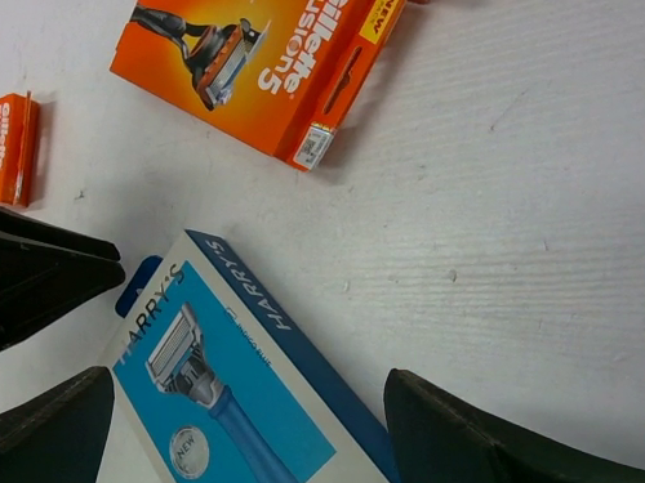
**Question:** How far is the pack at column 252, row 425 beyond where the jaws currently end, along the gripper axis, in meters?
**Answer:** In the gripper's forward direction, the gap from the tips to the pack at column 252, row 425 measures 0.034 meters.

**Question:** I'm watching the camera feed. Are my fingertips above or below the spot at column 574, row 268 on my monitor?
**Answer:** In the frame, the fingertips are below the spot at column 574, row 268.

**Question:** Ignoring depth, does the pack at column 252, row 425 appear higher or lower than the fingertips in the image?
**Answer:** The pack at column 252, row 425 is lower in the image.

